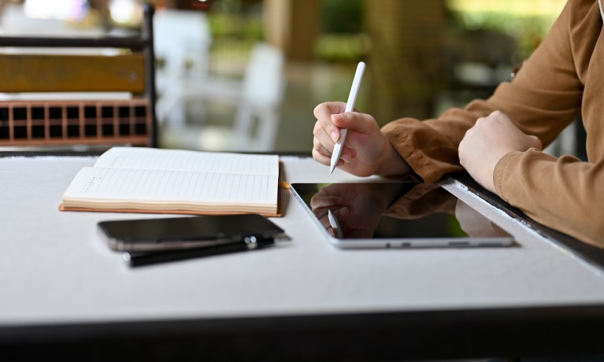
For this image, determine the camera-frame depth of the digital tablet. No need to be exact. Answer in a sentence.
The digital tablet appears at a camera distance of 1005 millimeters.
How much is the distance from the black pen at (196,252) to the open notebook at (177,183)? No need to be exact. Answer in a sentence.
Measured in 3D, the distance from the black pen at (196,252) to the open notebook at (177,183) is 186 millimeters.
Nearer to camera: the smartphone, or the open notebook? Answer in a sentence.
For the smartphone versus the open notebook, closer to the camera is the smartphone.
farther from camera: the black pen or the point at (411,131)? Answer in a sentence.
As for the black pen and the point at (411,131), the farther away is the point at (411,131).
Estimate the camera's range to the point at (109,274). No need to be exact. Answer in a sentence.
The camera depth at the point at (109,274) is 840 millimeters.
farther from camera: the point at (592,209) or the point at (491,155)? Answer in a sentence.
Of the point at (592,209) and the point at (491,155), the one farther from the camera is the point at (491,155).
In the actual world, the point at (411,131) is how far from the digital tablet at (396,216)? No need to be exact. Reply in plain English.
Straight-line distance, the point at (411,131) to the digital tablet at (396,216): 254 millimeters.
